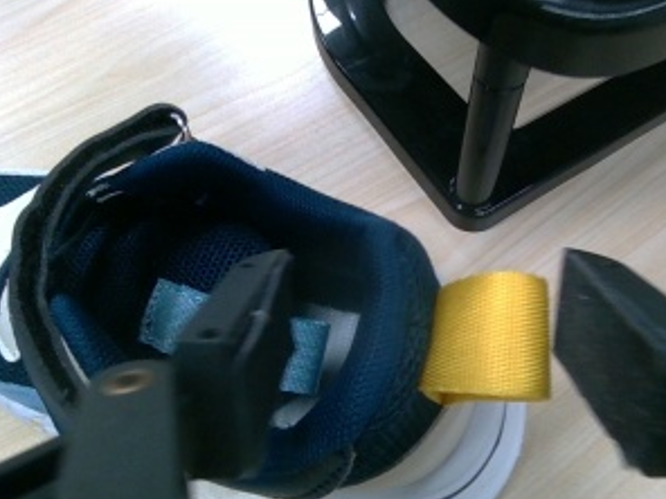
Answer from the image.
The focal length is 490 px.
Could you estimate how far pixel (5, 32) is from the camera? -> 289mm
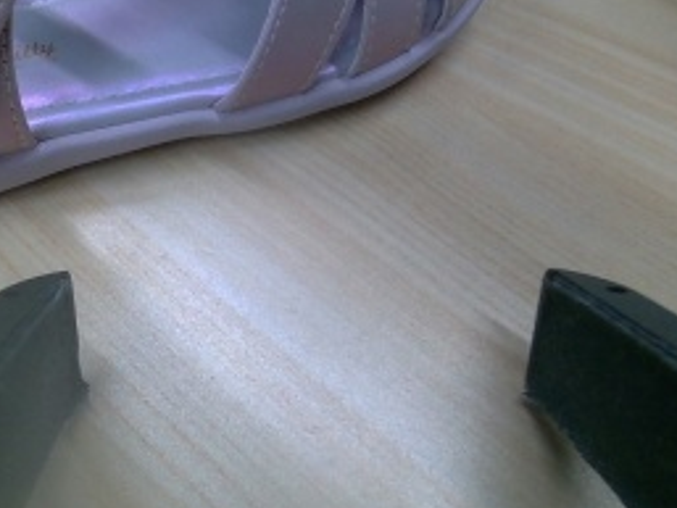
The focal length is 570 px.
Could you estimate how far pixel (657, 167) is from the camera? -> 138mm
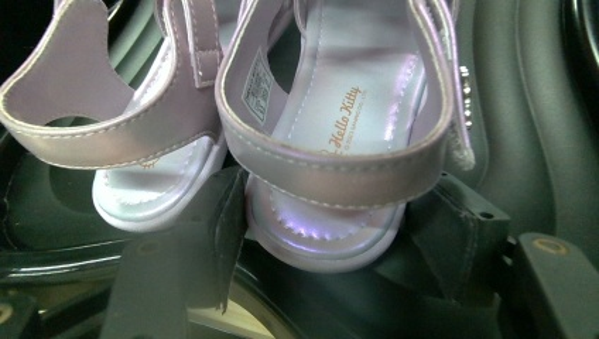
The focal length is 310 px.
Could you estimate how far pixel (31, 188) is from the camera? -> 148mm
